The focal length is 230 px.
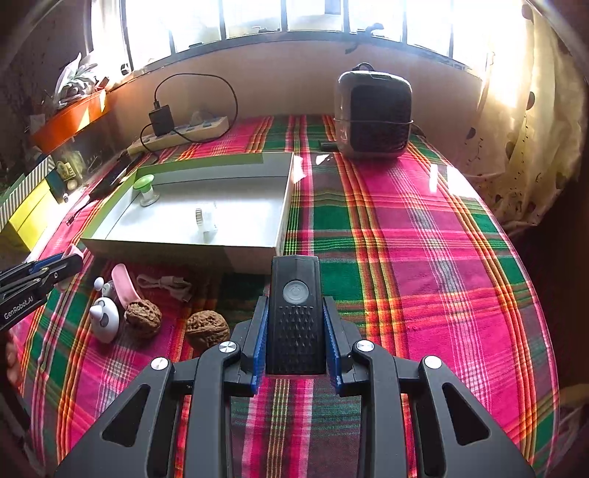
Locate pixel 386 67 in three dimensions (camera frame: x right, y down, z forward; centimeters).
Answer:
(21.4, -41.1, 36.3)

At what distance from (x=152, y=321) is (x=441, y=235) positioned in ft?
0.904

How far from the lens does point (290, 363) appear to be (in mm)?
91

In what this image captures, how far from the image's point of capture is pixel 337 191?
0.252m

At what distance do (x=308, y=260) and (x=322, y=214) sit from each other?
114 millimetres

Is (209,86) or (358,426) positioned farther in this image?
(209,86)

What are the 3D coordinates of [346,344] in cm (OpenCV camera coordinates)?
(2.0, 3.6, 7.7)

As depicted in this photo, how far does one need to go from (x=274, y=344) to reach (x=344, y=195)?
19.4 cm

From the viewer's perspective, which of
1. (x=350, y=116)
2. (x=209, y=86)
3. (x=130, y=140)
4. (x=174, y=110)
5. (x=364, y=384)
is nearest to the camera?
(x=364, y=384)

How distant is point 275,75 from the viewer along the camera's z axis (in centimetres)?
40.5

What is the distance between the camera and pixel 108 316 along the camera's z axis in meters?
0.135

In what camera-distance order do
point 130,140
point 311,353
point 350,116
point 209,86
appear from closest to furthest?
point 311,353, point 350,116, point 209,86, point 130,140

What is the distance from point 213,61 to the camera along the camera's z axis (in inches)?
14.60

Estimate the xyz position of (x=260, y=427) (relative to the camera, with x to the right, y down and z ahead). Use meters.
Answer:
(-0.020, 0.110, 0.105)

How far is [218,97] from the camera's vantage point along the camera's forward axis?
440 mm

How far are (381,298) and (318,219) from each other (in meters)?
0.099

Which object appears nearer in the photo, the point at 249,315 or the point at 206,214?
the point at 249,315

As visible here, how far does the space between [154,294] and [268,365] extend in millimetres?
137

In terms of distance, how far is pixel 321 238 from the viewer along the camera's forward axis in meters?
0.205

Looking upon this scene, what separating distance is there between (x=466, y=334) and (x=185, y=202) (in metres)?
0.320

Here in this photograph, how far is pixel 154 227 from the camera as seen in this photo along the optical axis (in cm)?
22.7

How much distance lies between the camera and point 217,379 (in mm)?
59

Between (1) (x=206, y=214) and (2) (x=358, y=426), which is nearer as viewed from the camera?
(2) (x=358, y=426)
